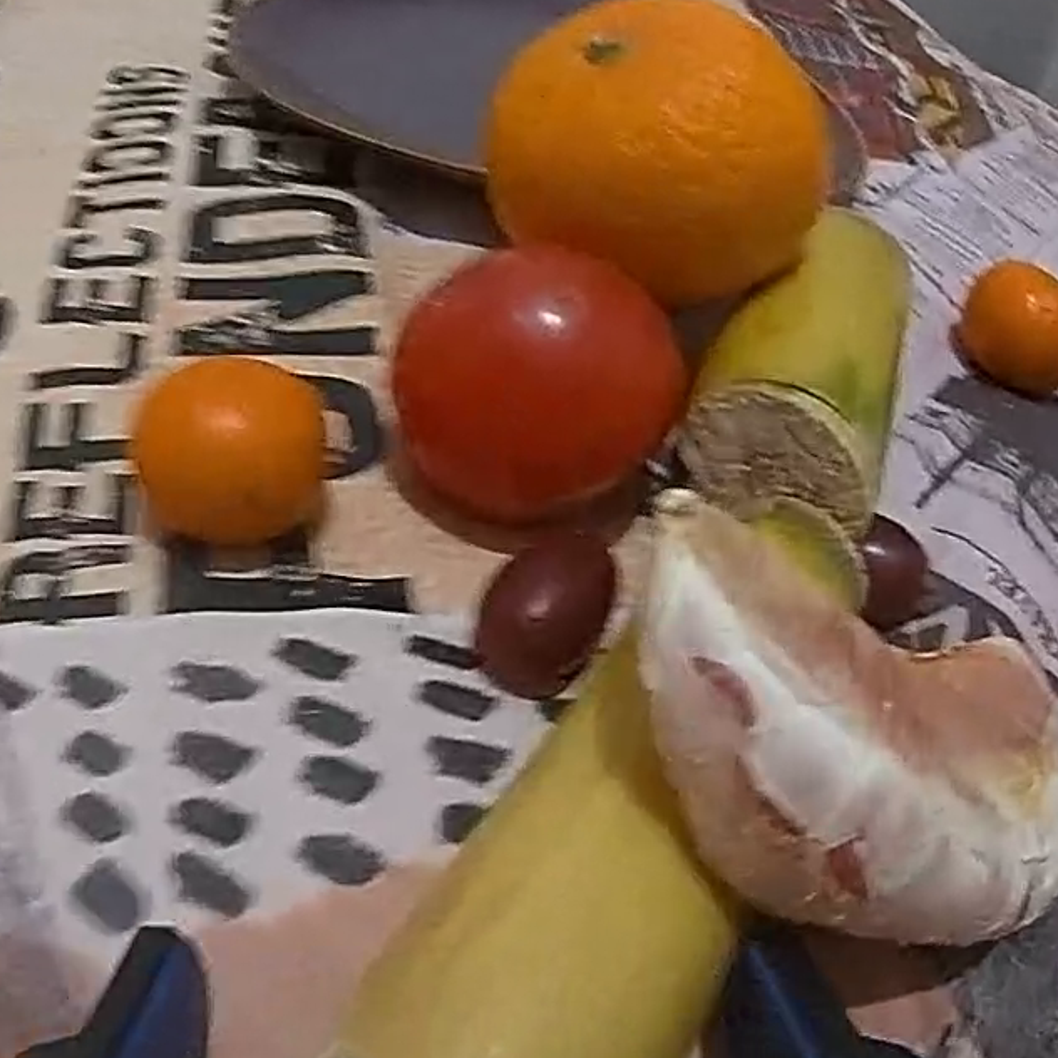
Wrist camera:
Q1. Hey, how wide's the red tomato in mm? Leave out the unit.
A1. 49

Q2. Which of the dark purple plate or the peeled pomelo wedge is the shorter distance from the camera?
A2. peeled pomelo wedge

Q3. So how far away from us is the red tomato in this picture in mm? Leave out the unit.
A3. 156

